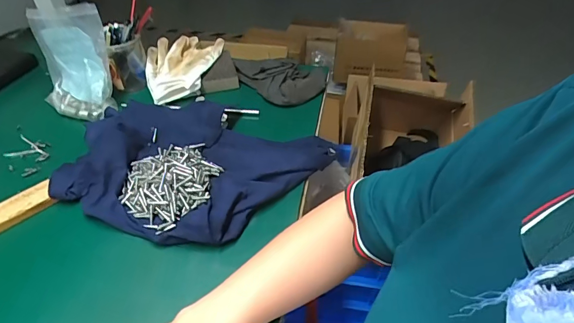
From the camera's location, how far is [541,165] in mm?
208

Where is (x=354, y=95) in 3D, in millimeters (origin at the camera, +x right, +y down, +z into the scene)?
(198, -192, 1100)

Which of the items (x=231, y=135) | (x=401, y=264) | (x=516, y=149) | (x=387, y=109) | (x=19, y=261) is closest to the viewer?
(x=516, y=149)

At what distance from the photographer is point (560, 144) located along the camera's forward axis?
0.20 meters

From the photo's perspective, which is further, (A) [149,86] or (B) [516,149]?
(A) [149,86]

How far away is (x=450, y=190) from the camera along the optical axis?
261 mm

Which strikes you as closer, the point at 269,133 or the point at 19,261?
the point at 19,261

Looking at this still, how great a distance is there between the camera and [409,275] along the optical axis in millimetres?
266

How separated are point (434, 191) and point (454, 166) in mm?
23

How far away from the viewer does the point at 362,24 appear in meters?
1.52

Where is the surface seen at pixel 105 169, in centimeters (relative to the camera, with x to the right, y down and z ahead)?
(-23.3, 1.0, 48.5)

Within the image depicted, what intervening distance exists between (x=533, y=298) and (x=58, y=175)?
0.53 meters

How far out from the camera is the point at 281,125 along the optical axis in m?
0.64

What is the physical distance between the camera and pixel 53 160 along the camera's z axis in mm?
540

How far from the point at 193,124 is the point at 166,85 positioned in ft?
0.37

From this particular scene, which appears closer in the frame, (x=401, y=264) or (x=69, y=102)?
(x=401, y=264)

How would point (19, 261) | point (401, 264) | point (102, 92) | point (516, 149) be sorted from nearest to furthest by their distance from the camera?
point (516, 149) < point (401, 264) < point (19, 261) < point (102, 92)

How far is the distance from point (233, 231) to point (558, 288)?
1.113 feet

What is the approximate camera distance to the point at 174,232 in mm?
440

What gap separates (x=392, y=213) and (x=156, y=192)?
0.29m

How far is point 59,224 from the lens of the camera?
46.3cm

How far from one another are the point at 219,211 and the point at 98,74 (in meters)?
0.33

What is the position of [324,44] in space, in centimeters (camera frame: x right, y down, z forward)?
(23.8, -73.8, 237.8)
